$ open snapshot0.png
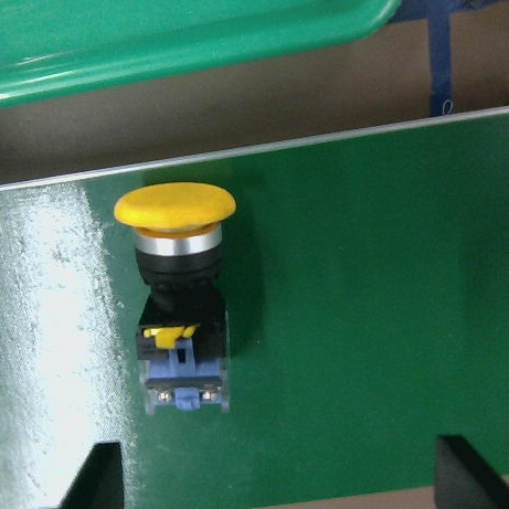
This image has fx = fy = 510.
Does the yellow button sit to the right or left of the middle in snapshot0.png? Left.
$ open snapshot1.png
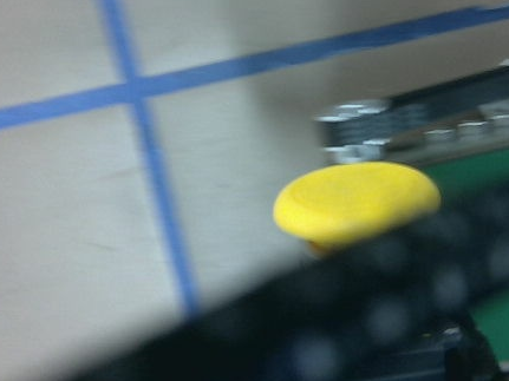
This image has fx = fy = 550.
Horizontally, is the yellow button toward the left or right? Right.
